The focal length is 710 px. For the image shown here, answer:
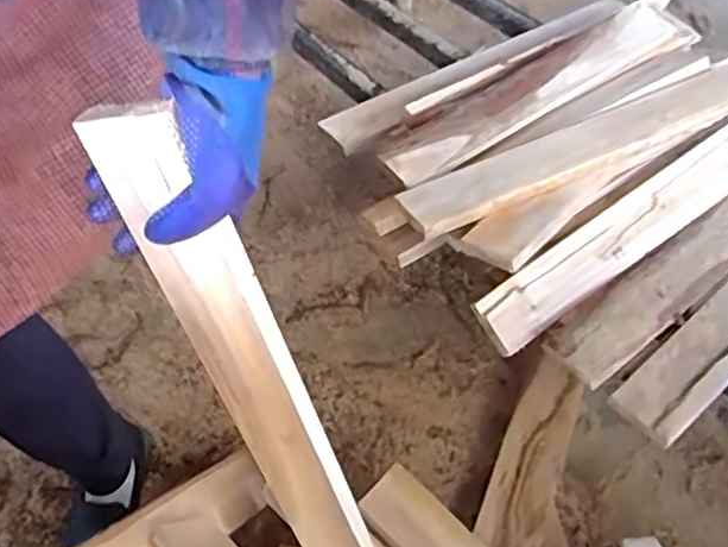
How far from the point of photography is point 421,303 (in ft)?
3.588

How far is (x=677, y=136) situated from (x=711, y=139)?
1.97 inches

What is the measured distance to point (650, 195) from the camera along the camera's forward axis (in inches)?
36.21

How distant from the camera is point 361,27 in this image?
1.576m

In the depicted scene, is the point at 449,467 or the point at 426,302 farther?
the point at 426,302

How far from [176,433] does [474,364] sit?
0.430 meters

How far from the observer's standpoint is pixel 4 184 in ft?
1.828

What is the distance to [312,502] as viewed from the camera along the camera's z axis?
25.51 inches

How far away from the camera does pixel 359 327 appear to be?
3.530 ft

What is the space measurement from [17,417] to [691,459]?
83.0 centimetres

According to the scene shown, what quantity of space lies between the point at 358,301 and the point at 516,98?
37.5 centimetres

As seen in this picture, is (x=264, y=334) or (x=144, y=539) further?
(x=144, y=539)

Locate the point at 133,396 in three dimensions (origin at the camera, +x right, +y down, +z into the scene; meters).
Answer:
(-0.325, 0.173, 0.974)

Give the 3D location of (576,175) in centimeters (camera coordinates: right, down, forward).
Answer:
(25.9, -12.0, 88.7)

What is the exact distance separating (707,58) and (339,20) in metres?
0.824

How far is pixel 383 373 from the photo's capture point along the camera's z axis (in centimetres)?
102.2

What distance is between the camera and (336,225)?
3.910 ft

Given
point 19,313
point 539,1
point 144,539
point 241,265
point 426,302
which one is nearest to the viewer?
point 241,265

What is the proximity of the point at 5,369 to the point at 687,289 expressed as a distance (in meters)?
0.761

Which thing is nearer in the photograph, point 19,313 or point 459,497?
point 19,313

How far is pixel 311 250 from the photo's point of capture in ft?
3.847

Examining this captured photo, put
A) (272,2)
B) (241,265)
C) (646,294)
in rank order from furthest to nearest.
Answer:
(646,294)
(241,265)
(272,2)

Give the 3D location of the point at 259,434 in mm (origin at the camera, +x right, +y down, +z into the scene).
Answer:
(-91, 139, 604)
